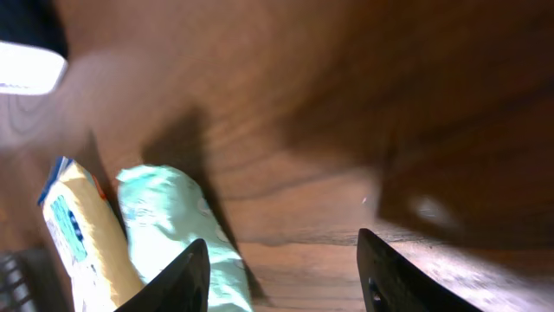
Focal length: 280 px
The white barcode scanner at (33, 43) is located 253 millimeters from the end effector's fingertips.
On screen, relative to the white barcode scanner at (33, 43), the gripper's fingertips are lower.
